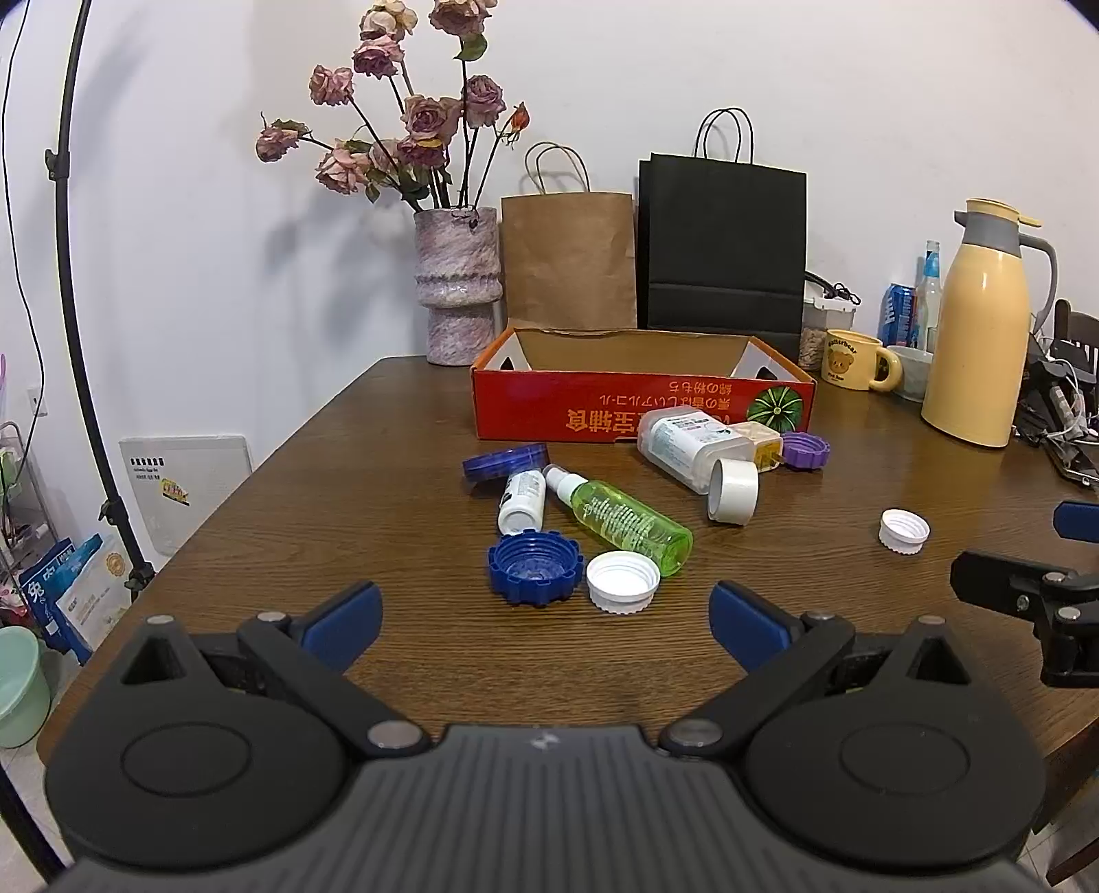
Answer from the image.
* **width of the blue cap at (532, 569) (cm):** 5.2
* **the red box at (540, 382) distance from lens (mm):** 460
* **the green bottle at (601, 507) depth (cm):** 32.2
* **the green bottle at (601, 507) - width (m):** 0.031
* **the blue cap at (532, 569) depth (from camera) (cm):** 28.6
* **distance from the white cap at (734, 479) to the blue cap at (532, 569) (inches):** 5.8
